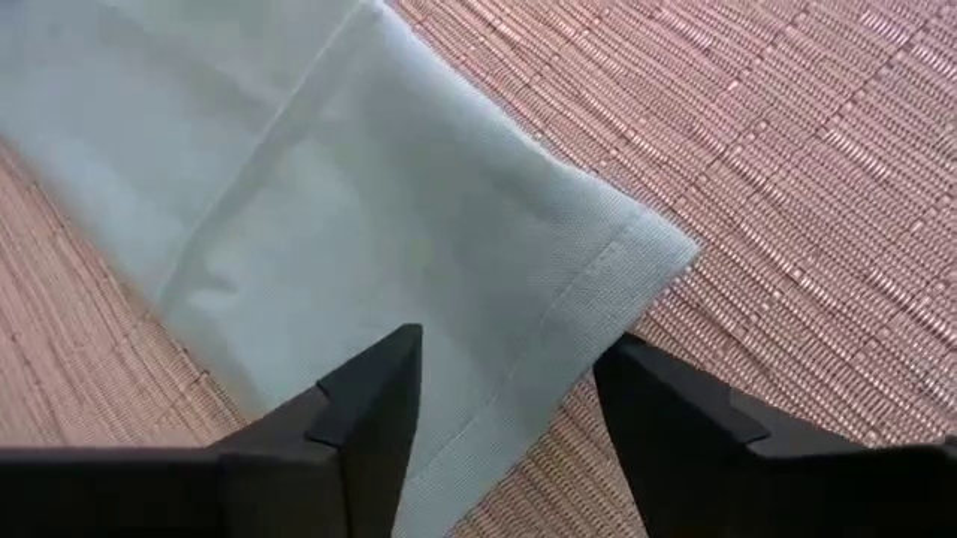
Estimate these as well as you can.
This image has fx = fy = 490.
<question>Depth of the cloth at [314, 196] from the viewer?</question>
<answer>161 mm</answer>
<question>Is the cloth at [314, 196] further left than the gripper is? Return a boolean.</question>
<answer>True</answer>
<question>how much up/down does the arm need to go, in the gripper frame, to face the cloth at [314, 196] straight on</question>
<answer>22 mm up</answer>
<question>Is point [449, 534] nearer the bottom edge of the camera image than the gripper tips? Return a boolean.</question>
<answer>True</answer>
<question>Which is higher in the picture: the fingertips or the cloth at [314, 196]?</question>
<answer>The cloth at [314, 196]</answer>
